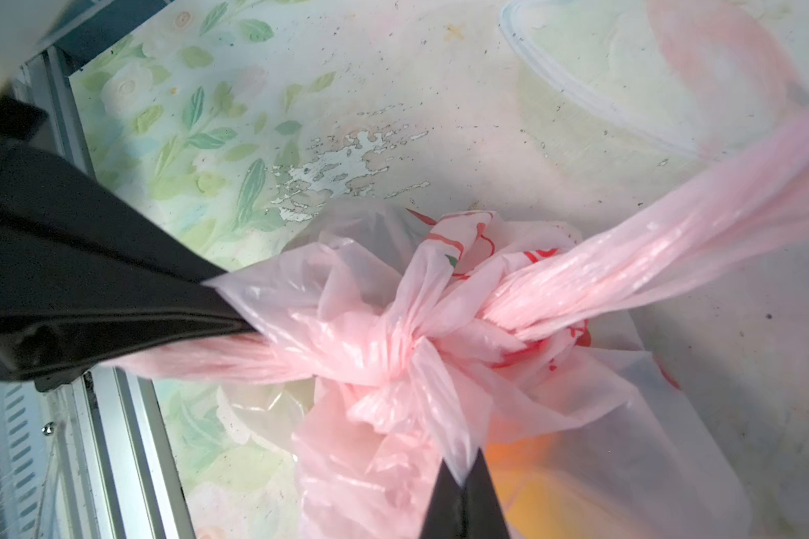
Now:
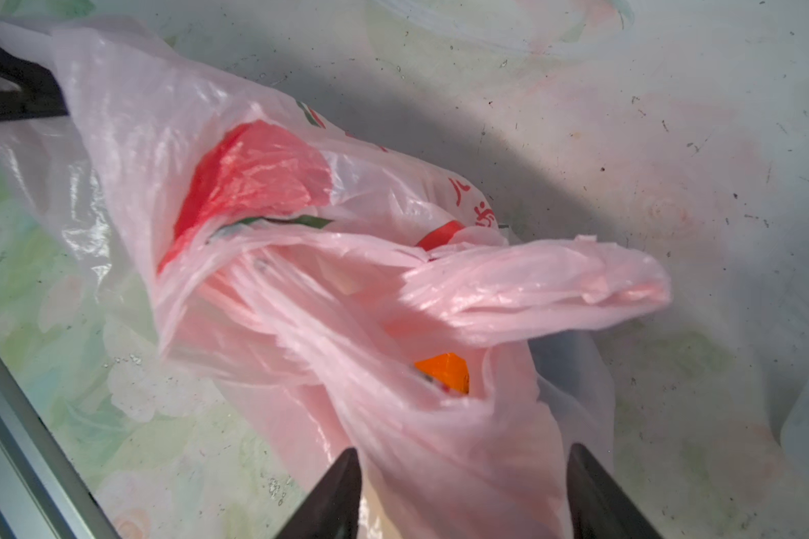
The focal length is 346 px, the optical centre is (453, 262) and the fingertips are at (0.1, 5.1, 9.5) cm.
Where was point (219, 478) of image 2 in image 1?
[290, 527]
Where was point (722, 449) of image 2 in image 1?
out of view
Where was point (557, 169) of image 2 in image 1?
[710, 302]
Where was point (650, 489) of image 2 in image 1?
out of view
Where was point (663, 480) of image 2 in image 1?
out of view
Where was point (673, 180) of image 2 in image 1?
out of view
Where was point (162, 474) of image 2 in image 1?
[244, 501]
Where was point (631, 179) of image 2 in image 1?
[805, 339]
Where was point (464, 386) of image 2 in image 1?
out of view
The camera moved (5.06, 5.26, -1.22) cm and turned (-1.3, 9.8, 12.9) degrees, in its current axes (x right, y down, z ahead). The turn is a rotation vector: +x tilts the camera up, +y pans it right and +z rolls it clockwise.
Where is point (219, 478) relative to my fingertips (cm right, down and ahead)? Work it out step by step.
In image 1: (290, 527)
Lens distortion: small
Without the rotation = (290, 527) rotated by (1.3, -9.8, -12.9) degrees = (285, 575)
Shift in y = 575 - 478 = 97 px
Pixels from centre = 575 - 262 = 313 px
Depth = (focal length * move down - pixels from centre * move ahead) / shift = (346 * 5.26 - 313 * (-1.22)) / 97 = (1819.96 - (-381.86)) / 97 = 2201.82 / 97 = 22.7 cm
Right of the camera ≈ -15.4 cm
Down from the camera ≈ 13.3 cm
From the fingertips = (right, down, depth) - fingertips = (-15.4, 13.3, 22.7) - (0.1, 5.1, 9.5) = (-15.5, 8.2, 13.2) cm
Would closing now pinch that exact spot? no
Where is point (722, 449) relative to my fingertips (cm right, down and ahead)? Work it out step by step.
In image 1: out of view, so can't triangulate
Depth by eye ≈ 21.9 cm
Right of the camera ≈ 17.1 cm
Down from the camera ≈ 11.0 cm
From the fingertips = (right, down, depth) - fingertips = (17.1, 11.0, 21.9) - (0.1, 5.1, 9.5) = (17.0, 5.9, 12.4) cm
Would closing now pinch that exact spot? no
